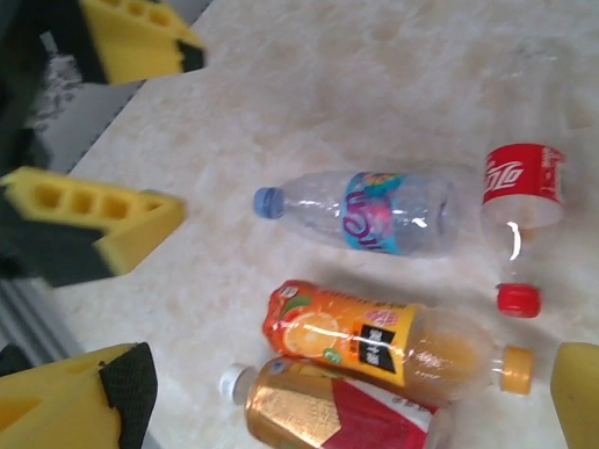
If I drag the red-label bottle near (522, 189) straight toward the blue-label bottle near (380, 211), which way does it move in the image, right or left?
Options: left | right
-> left
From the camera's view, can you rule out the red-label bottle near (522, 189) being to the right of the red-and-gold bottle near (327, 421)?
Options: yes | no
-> no
